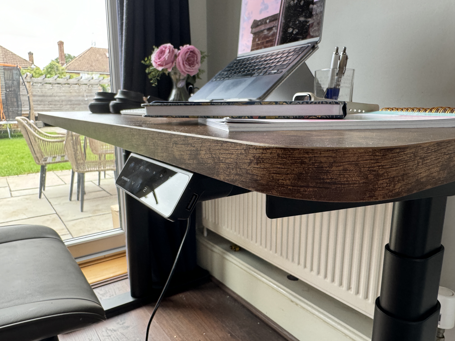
required jaw opening for the glass pen holder at (x=334, y=84) (cm) = 7.4
the vase of roses at (x=175, y=67) width (real) (cm) = 15.1
line length the glass vase at (x=178, y=87) to the glass pen holder at (x=334, y=84) (cm) = 51.5
distance from camera to the glass pen holder at (x=334, y=84) (cm) = 84.5
straight-line distance the laptop keyboard at (x=260, y=64) to the vase of roses at (x=175, y=67) (cm) = 38.0
more distant: the laptop keyboard at (x=260, y=64) or the glass vase at (x=178, y=87) = glass vase
